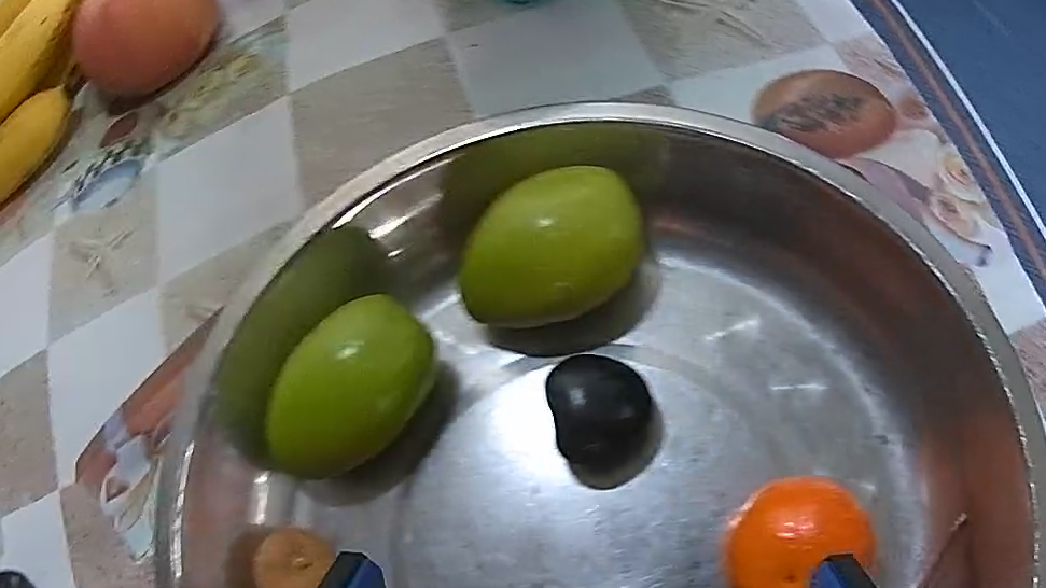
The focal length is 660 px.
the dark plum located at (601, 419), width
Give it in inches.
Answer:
1.0 in
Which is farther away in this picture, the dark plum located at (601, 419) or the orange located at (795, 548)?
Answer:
the dark plum
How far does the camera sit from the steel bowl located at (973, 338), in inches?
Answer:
5.7 in
